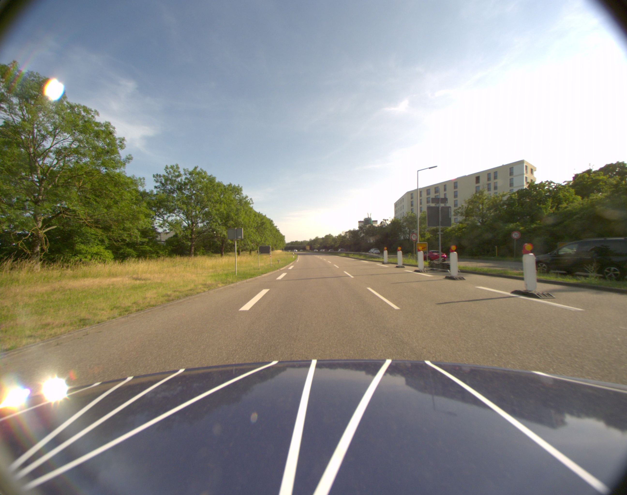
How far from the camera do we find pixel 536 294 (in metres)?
7.10

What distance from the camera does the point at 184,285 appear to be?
10106mm

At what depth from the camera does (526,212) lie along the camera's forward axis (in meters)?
26.4

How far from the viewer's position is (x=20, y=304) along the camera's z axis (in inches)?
256

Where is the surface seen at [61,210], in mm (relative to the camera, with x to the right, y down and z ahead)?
(-13729, -2129, 11933)

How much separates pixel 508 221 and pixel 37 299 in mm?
39293

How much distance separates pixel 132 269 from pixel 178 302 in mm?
9038

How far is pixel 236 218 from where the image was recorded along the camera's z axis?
26.1 meters

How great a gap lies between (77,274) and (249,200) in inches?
1191

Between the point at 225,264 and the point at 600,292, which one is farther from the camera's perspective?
the point at 225,264

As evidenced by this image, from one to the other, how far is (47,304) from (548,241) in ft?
112

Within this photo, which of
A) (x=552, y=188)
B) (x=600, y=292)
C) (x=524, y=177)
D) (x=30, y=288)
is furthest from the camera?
(x=524, y=177)

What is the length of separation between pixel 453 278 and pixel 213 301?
9.81 metres

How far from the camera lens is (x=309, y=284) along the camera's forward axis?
407 inches

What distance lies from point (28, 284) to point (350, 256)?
3168 centimetres

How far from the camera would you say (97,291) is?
865 centimetres

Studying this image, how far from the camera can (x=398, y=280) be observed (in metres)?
10.7

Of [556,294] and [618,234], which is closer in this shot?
[556,294]

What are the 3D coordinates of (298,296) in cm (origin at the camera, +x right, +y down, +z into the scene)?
(-57, 166, 782)

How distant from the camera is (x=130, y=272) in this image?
1316 centimetres

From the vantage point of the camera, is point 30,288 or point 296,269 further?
point 296,269

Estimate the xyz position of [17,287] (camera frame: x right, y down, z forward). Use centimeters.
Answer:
(-1086, 136, 805)

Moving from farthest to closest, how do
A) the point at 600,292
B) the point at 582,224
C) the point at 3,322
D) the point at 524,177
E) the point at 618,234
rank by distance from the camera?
the point at 524,177
the point at 582,224
the point at 618,234
the point at 600,292
the point at 3,322
